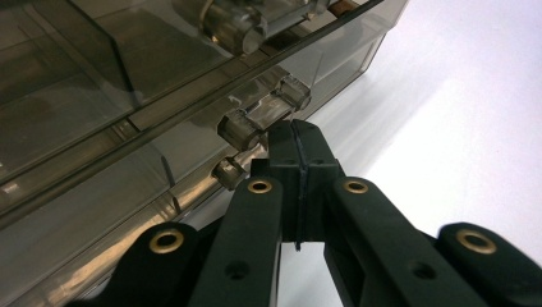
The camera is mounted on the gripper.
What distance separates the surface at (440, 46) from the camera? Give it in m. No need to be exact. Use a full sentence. The estimated depth of the surface at (440, 46) from the camera is 0.23m.
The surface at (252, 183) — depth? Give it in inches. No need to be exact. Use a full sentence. Seen from the camera, the surface at (252, 183) lies at a depth of 3in.
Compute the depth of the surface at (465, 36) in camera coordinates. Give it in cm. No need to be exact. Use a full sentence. The distance between the lens and the surface at (465, 36) is 25cm.
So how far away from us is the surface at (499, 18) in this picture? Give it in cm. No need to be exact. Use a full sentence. The range from the camera to the surface at (499, 18) is 28cm.
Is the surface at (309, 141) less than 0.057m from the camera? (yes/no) no
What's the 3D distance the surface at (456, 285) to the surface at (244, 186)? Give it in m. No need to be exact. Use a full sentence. The segment joining the surface at (456, 285) and the surface at (244, 186) has a length of 0.05m.
